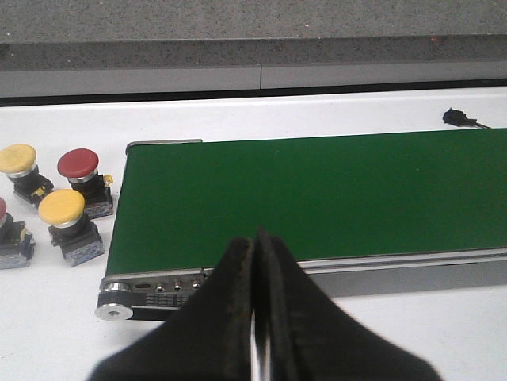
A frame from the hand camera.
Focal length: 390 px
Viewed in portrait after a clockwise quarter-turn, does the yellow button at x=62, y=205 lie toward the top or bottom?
top
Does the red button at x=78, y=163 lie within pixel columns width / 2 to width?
no
